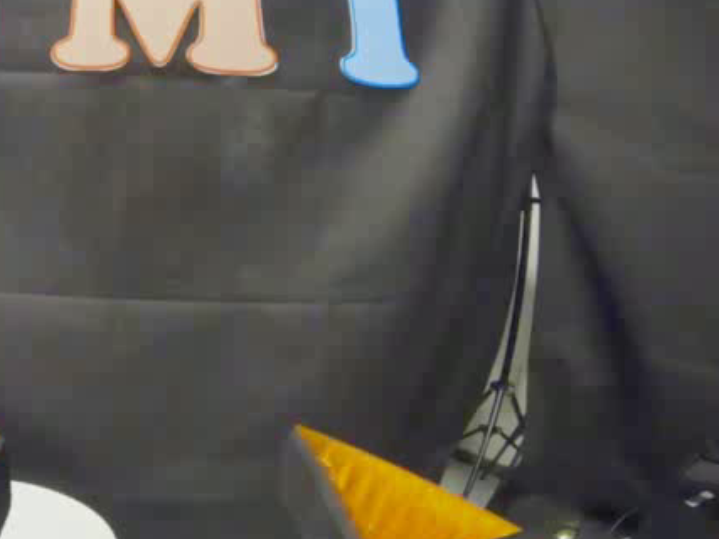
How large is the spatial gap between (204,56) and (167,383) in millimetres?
593

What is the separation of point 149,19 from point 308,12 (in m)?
0.280

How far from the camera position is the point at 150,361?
2.591ft

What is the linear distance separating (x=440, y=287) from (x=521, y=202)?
28.0cm

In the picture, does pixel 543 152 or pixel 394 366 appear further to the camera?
pixel 543 152

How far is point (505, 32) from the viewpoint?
1049 mm

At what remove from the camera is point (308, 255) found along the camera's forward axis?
88.1 centimetres

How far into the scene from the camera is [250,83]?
821 millimetres

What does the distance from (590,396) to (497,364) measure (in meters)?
0.243

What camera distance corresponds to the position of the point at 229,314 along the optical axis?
83.5 centimetres

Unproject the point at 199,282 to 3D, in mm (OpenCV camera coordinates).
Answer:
(-240, 23, 812)

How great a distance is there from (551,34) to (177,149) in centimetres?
89.3

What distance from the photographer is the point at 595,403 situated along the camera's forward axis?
101.7 cm

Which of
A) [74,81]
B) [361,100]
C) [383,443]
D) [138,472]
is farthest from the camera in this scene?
[383,443]

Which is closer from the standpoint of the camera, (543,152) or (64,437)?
(64,437)

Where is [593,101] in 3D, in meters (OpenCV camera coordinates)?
(0.523, -0.368, 1.044)

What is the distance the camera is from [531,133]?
1090mm

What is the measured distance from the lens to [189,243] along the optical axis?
2.626 feet

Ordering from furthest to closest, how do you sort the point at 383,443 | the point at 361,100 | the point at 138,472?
the point at 383,443 → the point at 361,100 → the point at 138,472

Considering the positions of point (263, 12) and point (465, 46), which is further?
point (465, 46)

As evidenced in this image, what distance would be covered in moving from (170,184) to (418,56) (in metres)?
0.538

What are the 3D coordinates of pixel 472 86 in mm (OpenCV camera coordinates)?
(238, -381, 996)

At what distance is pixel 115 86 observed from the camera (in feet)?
2.374
